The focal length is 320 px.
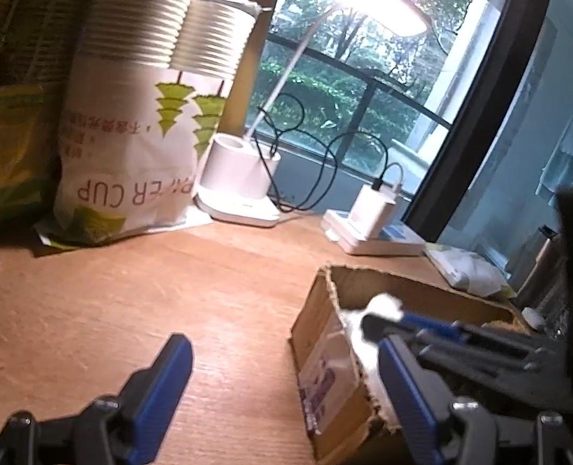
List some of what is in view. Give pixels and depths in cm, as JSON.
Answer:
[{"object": "box", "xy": [327, 350], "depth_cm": 17.1}]

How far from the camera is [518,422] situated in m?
0.06

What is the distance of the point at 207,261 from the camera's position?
0.915 feet

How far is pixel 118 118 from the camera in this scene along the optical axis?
0.19 metres

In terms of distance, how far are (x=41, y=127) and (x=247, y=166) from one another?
0.775 ft

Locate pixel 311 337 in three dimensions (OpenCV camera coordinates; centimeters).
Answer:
(1.6, 6.7, 19.6)

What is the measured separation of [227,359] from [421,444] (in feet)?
0.49

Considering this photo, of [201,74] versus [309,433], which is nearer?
[309,433]

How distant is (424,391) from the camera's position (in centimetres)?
7.8

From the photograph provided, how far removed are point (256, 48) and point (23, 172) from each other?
11.73 inches

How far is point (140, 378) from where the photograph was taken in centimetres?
8.3

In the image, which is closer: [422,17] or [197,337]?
[197,337]

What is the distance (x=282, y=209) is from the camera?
432mm

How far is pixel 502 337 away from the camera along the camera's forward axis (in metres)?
0.16

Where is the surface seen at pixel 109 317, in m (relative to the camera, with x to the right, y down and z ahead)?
(-0.114, 0.053, 0.180)

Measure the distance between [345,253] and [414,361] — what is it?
12.67 inches

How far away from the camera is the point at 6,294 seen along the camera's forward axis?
14.7 cm

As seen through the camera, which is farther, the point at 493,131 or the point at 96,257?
the point at 493,131
